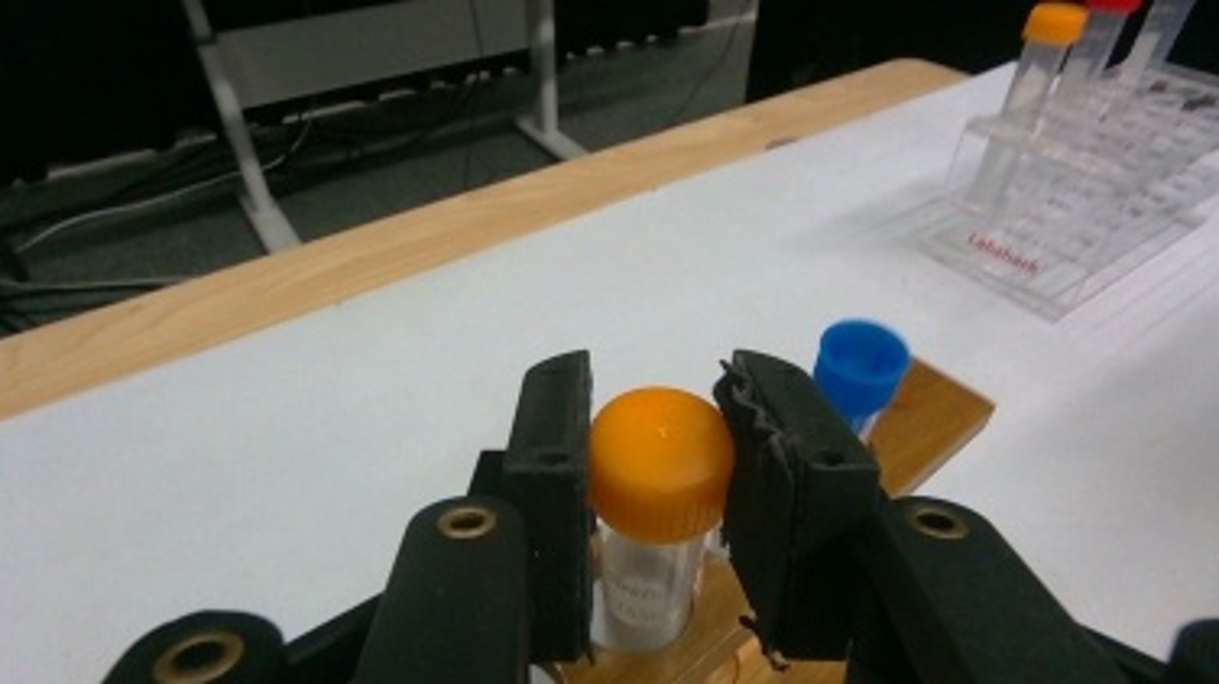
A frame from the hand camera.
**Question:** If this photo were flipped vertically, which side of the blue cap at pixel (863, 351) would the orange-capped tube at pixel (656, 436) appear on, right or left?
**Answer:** left

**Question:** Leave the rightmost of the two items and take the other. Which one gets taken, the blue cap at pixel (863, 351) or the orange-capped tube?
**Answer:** the orange-capped tube

